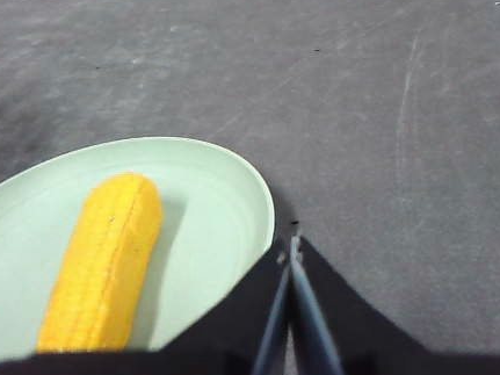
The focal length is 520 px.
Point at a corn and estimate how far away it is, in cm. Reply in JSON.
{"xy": [89, 314], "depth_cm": 22.7}
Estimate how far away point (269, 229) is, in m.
0.27
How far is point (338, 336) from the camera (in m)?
0.08
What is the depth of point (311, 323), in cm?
9.5
